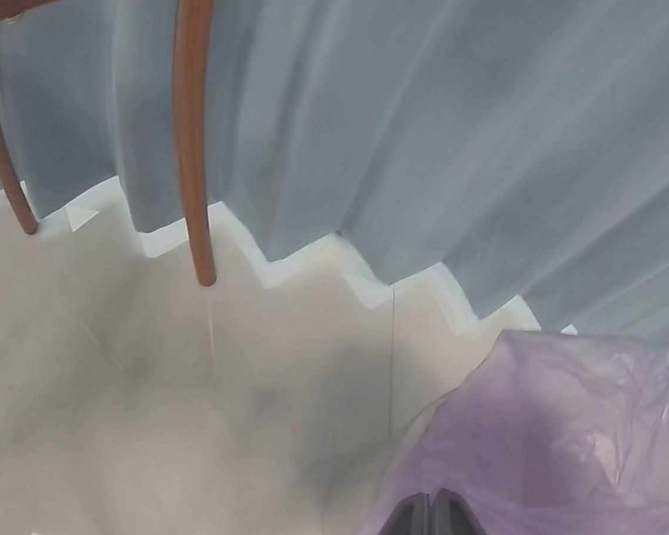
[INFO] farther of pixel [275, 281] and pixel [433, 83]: Pixel [275, 281]
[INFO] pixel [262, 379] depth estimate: 395 mm
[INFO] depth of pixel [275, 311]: 464 mm
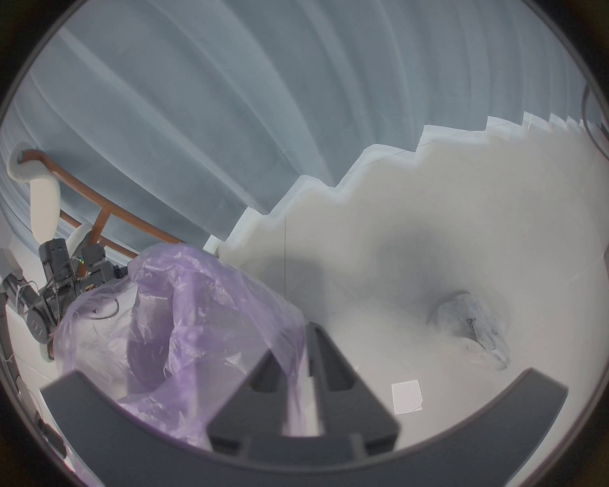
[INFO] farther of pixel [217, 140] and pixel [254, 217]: Pixel [254, 217]
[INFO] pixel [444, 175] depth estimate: 247 mm
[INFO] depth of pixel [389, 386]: 164 mm
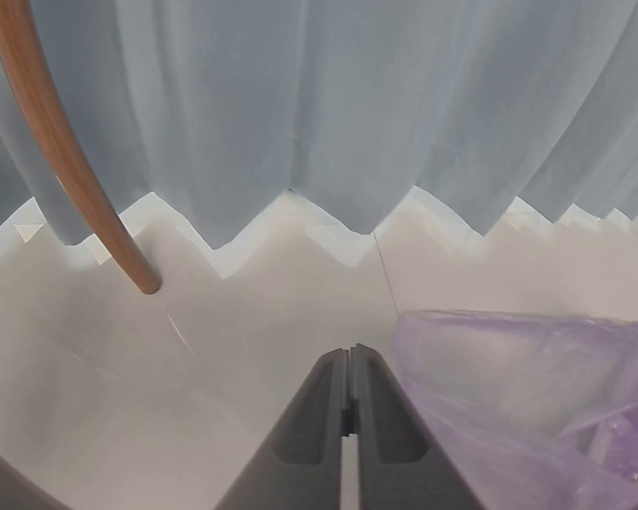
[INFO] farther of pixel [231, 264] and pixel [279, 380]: Pixel [231, 264]
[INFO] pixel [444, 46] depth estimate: 176 mm
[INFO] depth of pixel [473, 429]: 266 mm
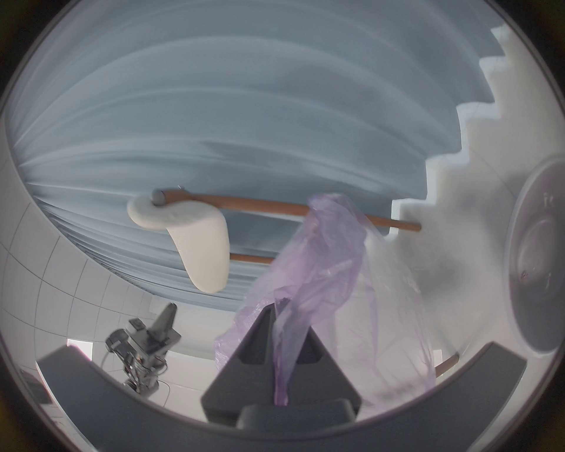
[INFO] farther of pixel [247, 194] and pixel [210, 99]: Pixel [247, 194]
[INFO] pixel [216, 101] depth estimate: 231 mm
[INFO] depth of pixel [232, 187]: 408 mm
